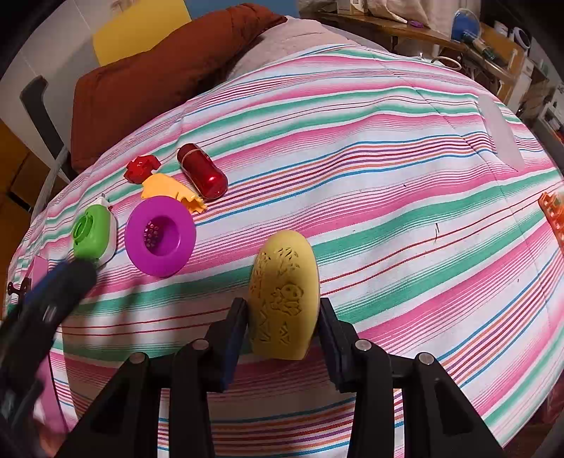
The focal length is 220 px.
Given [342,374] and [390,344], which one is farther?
[390,344]

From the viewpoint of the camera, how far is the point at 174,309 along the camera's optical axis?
13.9 cm

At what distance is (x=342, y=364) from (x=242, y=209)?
0.130 m

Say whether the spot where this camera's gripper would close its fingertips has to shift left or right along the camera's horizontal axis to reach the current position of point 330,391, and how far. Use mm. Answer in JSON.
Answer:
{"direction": "right", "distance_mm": 28}

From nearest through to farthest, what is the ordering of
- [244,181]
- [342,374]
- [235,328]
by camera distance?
[342,374]
[235,328]
[244,181]

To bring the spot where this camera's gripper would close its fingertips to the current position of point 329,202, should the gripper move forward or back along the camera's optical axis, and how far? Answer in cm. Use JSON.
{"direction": "forward", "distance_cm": 2.3}

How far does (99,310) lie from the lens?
0.146 m

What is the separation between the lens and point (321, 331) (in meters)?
0.099

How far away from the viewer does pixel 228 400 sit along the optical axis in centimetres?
10.8

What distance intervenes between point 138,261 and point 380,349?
5.82 inches

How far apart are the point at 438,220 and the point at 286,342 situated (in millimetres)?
139

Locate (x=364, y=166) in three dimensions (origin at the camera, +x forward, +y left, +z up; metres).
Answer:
(0.159, -0.068, 0.065)

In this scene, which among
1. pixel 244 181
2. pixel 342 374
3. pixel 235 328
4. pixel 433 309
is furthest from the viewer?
pixel 244 181

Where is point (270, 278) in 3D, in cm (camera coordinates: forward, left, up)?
(10.8, 0.5, -1.6)

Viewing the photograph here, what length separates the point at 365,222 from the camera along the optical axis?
0.142 m

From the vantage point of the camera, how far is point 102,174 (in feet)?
0.771

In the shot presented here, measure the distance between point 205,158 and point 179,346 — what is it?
15.0cm

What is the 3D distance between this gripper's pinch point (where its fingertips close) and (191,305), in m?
0.064

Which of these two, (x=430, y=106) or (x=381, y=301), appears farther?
(x=430, y=106)

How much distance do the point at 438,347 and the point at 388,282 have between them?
58 mm

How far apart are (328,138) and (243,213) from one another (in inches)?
4.18

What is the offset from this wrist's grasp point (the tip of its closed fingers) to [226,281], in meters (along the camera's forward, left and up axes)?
(0.013, 0.038, 0.013)

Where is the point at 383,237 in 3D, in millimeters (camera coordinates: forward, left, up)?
(135, -69, 6)

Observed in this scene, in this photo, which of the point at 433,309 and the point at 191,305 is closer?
the point at 433,309

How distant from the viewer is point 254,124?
0.204m

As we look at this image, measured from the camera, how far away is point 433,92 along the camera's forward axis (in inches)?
7.86

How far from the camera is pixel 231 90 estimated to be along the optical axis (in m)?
0.238
